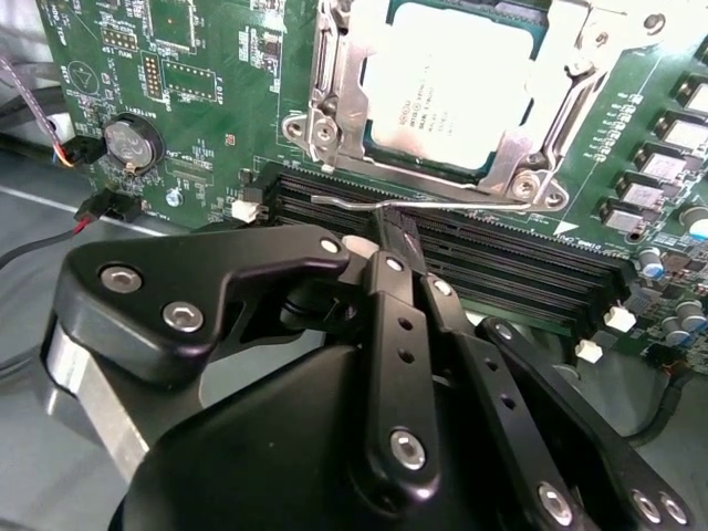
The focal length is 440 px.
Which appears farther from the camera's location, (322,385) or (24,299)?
(24,299)

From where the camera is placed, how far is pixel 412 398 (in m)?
0.075

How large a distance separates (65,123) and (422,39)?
16.8 centimetres

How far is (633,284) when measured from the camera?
150mm

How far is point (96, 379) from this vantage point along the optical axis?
0.226ft

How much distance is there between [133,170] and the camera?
0.178m

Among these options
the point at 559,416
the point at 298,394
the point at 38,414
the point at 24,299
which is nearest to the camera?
the point at 298,394

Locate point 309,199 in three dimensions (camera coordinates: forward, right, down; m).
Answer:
(0.170, -0.017, -0.025)

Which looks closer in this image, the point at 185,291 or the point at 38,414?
the point at 185,291

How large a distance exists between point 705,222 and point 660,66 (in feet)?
0.169

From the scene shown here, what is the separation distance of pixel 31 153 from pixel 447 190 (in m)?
0.205

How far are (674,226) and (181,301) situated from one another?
6.17 inches

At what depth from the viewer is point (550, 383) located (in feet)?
0.335

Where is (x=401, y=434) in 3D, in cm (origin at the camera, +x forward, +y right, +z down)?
(6.7, 0.7, 2.6)

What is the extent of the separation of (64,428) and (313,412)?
0.346ft

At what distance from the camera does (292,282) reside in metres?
0.107

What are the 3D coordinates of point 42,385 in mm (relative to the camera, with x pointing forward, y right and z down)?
(79, -57, 22)

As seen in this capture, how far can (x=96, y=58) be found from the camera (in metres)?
0.158

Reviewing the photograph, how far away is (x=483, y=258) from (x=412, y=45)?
8.4cm

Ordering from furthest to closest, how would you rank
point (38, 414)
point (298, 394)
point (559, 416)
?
point (38, 414)
point (559, 416)
point (298, 394)

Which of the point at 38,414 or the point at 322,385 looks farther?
the point at 38,414

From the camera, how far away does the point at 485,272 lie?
176 mm

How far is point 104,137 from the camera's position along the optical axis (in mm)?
181
